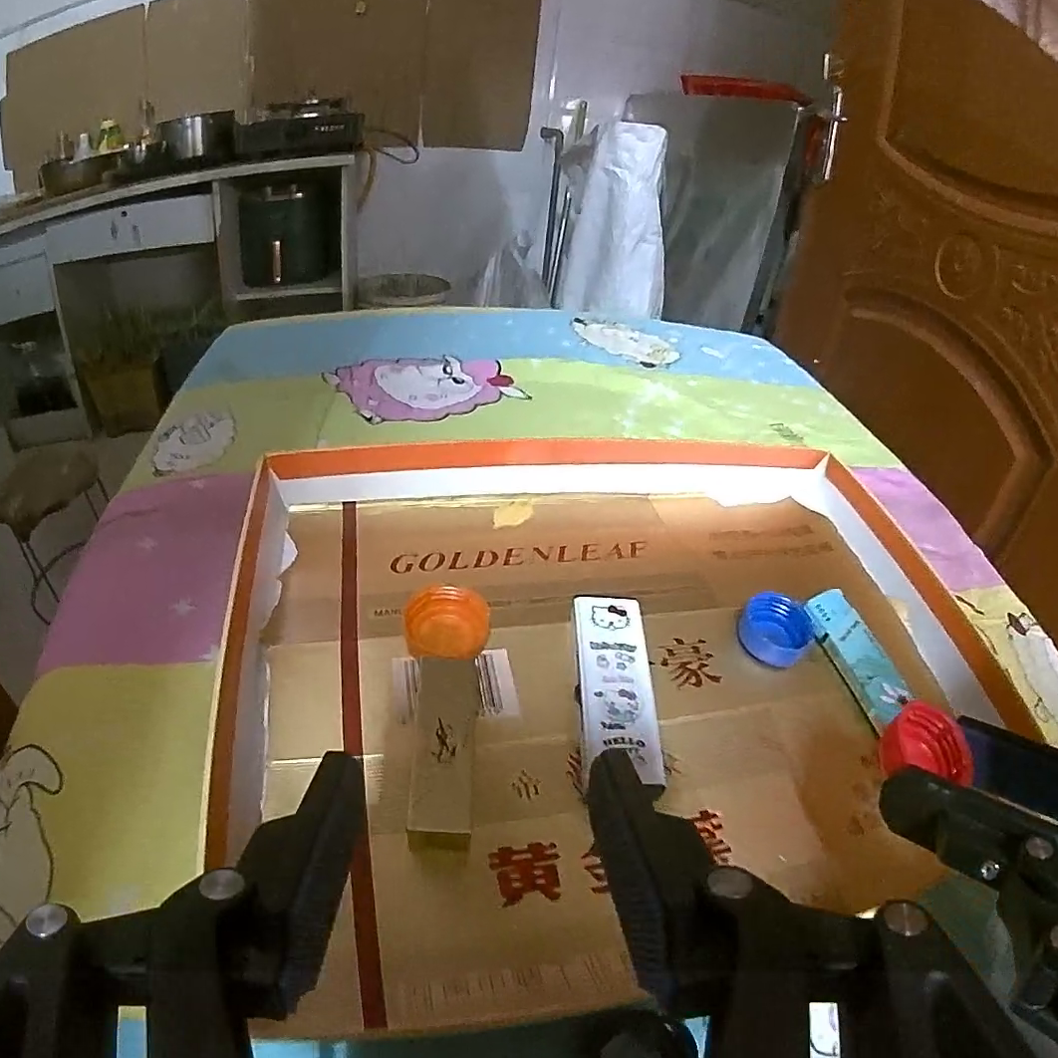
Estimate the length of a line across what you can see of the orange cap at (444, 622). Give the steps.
Real size: about 3.0 cm
Opposite edges: (403, 621), (489, 624)
Size in the image = sqrt((489 - 403)^2 + (624 - 621)^2) = 86 px
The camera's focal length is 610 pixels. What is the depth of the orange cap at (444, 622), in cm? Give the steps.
Distance from the camera = focal length * real size / size in the image = 610 * 3.0 / 86 = 21.3 cm
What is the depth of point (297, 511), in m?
0.274
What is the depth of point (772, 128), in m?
0.865
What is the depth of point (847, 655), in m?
0.216
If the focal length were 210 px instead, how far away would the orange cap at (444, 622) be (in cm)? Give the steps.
Distance from the camera = focal length * real size / size in the image = 210 * 3.0 / 86 = 7.3 cm
